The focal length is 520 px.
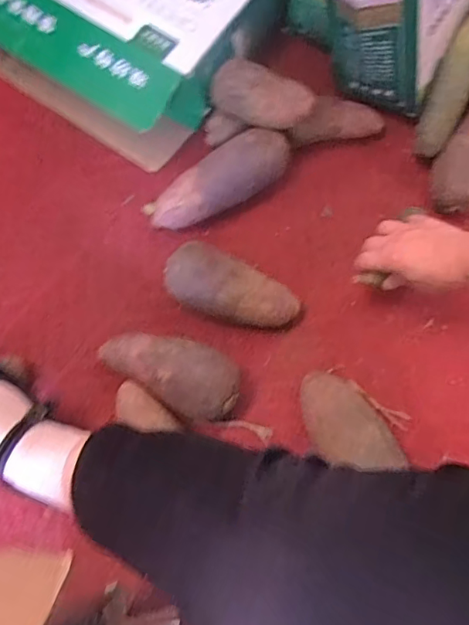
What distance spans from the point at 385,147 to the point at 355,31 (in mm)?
170

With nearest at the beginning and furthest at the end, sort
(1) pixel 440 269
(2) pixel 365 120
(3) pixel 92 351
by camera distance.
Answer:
(1) pixel 440 269 < (3) pixel 92 351 < (2) pixel 365 120

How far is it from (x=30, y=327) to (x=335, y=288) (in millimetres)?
412

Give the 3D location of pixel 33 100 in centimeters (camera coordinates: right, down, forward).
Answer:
(-31.4, -33.2, 77.7)

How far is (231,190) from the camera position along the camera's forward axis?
688 millimetres

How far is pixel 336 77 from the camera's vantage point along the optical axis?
727 millimetres

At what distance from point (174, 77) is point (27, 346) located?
15.48 inches

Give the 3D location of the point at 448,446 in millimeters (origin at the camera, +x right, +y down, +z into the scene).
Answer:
(253, 158, 641)

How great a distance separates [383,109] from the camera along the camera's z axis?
744 mm

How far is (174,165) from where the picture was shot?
764mm

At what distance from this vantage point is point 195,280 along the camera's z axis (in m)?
0.623

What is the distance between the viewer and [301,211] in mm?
733

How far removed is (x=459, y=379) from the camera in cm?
67.1

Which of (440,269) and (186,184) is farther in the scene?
(186,184)

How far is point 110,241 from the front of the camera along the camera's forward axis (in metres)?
0.719

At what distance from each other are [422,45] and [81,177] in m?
0.503

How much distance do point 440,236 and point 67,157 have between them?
0.542m

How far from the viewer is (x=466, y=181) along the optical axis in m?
0.735

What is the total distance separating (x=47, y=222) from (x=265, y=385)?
0.387 metres

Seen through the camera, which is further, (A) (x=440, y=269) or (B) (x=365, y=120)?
(B) (x=365, y=120)

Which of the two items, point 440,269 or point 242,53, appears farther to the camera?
point 242,53

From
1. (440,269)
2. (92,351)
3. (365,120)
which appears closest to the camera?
(440,269)

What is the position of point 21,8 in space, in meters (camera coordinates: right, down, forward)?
(-0.301, -0.429, 0.691)
